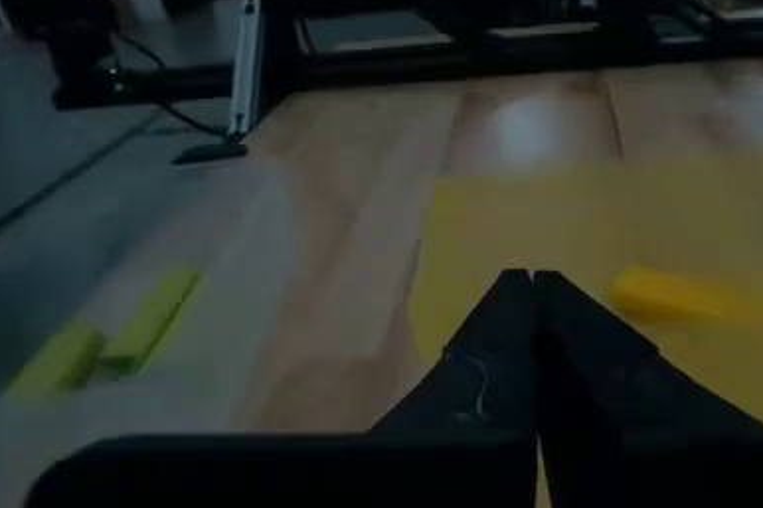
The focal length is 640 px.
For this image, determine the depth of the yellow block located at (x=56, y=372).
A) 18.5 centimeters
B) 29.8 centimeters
B) 29.8 centimeters
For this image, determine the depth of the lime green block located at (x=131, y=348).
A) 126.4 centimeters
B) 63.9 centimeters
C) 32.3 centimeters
C) 32.3 centimeters
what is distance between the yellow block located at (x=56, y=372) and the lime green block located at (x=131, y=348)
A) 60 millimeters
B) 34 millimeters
B) 34 millimeters
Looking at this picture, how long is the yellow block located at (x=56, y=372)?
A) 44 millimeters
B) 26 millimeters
A) 44 millimeters
